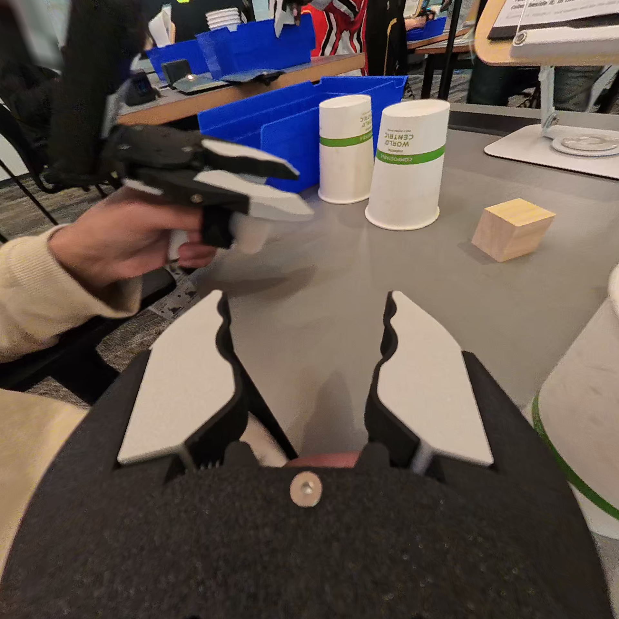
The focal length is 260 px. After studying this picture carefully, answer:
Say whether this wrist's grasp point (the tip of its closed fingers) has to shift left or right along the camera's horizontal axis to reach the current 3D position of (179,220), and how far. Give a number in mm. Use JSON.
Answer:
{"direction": "left", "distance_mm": 102}

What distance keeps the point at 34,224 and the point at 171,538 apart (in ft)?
11.88

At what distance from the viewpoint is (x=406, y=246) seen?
28.6 cm

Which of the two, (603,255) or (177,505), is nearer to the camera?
(177,505)

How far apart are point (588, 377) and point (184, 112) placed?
2.658 ft

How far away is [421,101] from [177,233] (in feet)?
0.91

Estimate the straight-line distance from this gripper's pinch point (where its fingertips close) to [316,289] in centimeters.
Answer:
11.4

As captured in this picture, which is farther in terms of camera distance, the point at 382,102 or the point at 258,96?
the point at 258,96

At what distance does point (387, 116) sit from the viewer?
0.25m

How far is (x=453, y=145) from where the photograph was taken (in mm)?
463

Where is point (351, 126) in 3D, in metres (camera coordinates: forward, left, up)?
(0.310, -0.050, 0.219)

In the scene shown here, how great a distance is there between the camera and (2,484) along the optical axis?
17.2 centimetres

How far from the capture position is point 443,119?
242 mm

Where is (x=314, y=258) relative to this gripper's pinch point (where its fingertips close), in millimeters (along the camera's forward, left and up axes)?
(148, -6, 48)

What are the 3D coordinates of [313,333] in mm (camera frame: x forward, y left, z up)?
(221, -3, -20)

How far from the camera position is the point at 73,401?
1072 mm

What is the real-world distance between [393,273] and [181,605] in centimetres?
25.6

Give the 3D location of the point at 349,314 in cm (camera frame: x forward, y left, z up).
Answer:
(23.0, -3.6, -0.5)

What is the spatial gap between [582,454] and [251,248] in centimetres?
23.1

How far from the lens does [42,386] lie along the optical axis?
114.3 centimetres

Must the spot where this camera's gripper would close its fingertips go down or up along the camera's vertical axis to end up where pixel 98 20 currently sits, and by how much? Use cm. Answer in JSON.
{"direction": "up", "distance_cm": 13.8}

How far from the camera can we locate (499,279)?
235 millimetres

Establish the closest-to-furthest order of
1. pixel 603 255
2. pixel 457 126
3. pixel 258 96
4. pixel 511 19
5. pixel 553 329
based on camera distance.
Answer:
1. pixel 553 329
2. pixel 603 255
3. pixel 511 19
4. pixel 258 96
5. pixel 457 126

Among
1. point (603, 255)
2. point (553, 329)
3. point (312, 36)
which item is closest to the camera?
point (553, 329)

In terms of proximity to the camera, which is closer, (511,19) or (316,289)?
(316,289)

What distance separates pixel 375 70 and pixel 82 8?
1620mm

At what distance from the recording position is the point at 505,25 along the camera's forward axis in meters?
0.32
